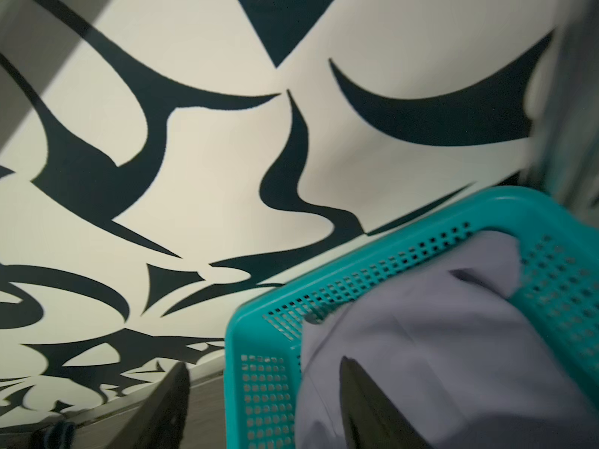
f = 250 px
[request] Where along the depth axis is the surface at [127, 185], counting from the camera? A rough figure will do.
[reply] 0.17 m
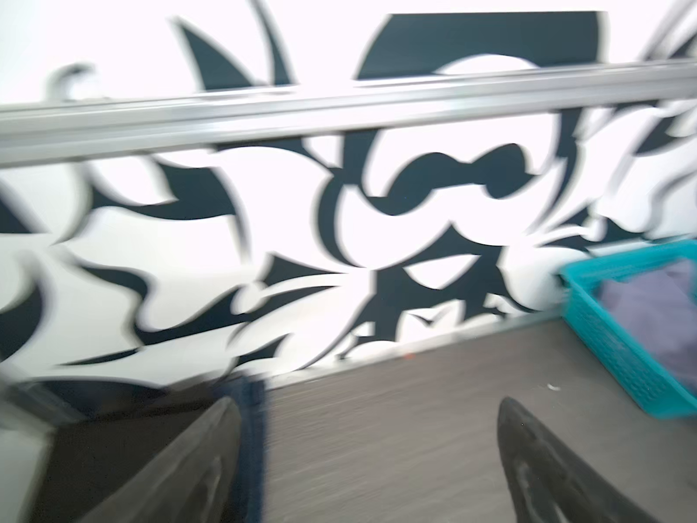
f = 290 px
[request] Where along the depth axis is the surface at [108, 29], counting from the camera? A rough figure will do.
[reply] 0.20 m
